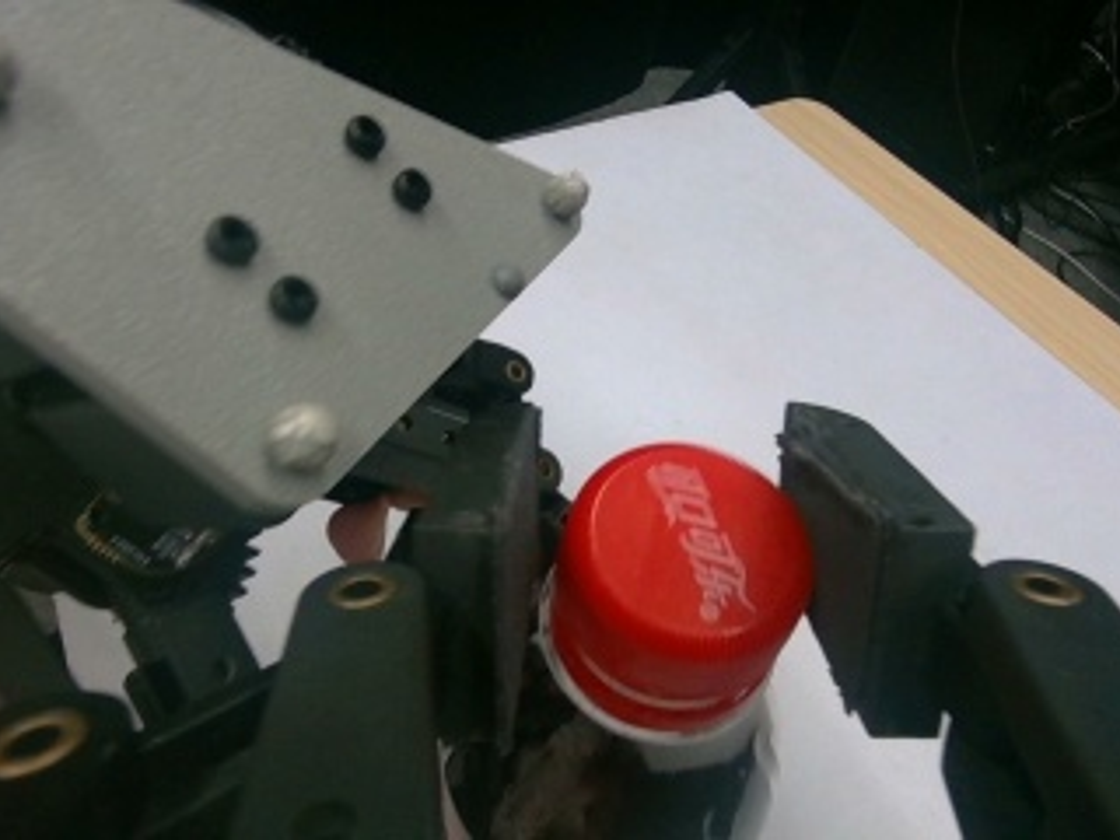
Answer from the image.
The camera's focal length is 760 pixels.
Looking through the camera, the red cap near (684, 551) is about 10 cm away.
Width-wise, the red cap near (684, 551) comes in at 3 cm.
